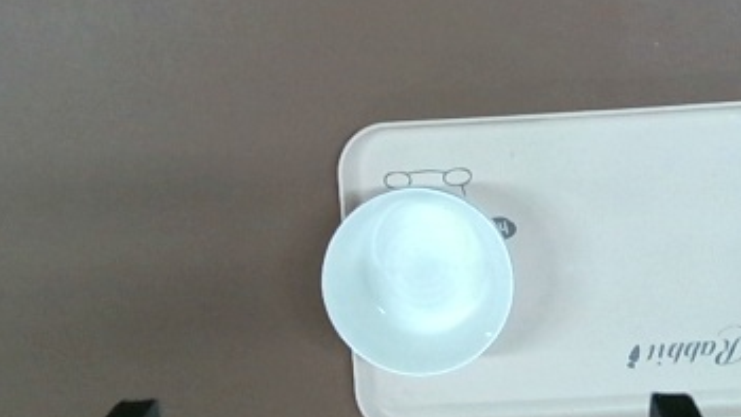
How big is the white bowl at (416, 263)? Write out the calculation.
Real size ≈ 11.9 cm
Edge pixels: (322, 282), (513, 282)
Size in the image = 513 − 322 = 191 px
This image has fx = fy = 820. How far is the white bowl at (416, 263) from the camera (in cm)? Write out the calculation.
Distance from the camera = focal length × real size / size in the image = 820 × 11.9 / 191 = 51.1 cm
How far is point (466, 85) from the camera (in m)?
0.558
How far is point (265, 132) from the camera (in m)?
0.564
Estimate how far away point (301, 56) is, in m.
0.559
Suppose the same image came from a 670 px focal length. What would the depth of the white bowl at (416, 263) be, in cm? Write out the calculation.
Distance from the camera = focal length × real size / size in the image = 670 × 11.9 / 191 = 41.7 cm
